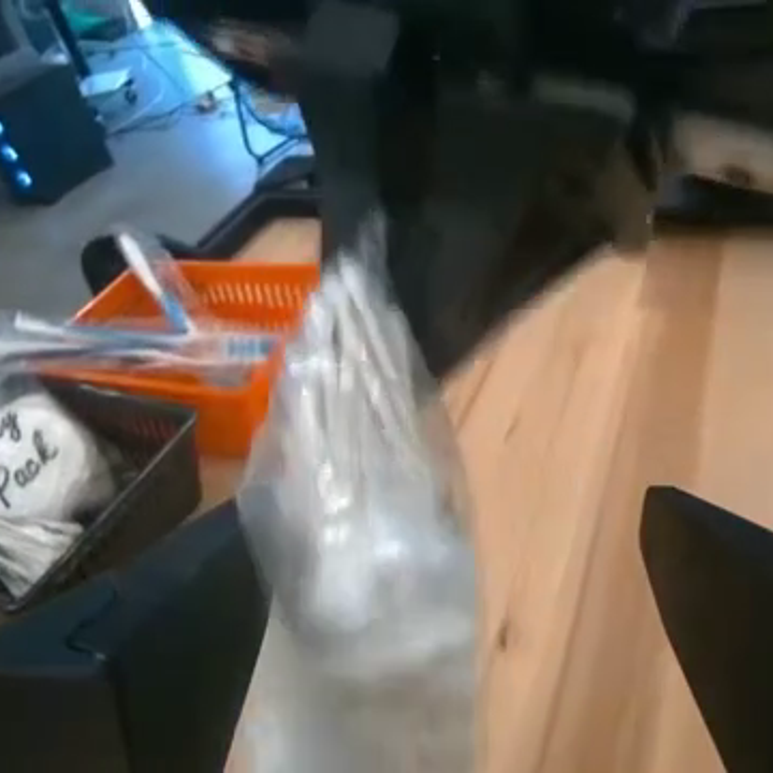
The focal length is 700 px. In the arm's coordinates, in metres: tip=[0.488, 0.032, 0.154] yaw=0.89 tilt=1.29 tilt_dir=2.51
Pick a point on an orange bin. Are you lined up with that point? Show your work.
Orange bin: pixel (256, 293)
Where the gripper would land if lowered straight down: below the picture
Gap right in the picture ≈ -0.125 m
Gap up in the picture ≈ 0.300 m
Picture right, in the arm's axes = (cos(yaw), sin(yaw)) = (cos(0.89), sin(0.89)) = (0.629, 0.777)
Picture up, in the arm's axes = (-sin(yaw), cos(yaw)) = (-0.777, 0.629)
Move = gap right · picture right + gap up · picture up = -0.125 · (0.629, 0.777) + 0.300 · (-0.777, 0.629) = (-0.312, 0.092) m
New position = tip + move = (0.488, 0.032) + (-0.312, 0.092) = (0.176, 0.124) m
Distance to move = √((-0.312)² + 0.092²) = 0.325 m
Lined up (within 0.02 m)? 0.325 ≥ 0.02, so no
